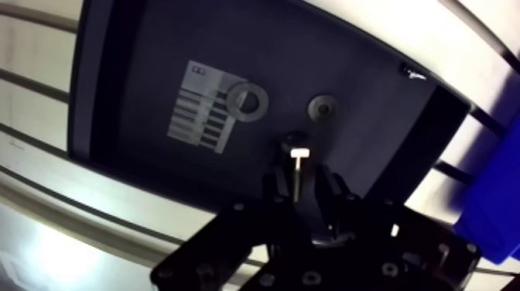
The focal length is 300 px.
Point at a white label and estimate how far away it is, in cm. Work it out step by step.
Position in the image: (198, 116)
Edges: (177, 98), (227, 113)
Apparent size = √((227 − 177)² + (113 − 98)²) = 52 px
Physical size ≈ 3.0 cm
Depth = focal length × physical size ÷ apparent size = 300 × 3.0 ÷ 52 = 17.3 cm
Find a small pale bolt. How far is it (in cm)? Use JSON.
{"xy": [298, 164], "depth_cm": 16.9}
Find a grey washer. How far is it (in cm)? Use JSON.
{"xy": [248, 99], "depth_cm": 16.3}
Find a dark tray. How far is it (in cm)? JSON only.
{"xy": [108, 93], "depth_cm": 15.1}
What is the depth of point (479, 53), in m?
0.145
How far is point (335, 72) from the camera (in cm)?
15.4
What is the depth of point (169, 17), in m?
0.140
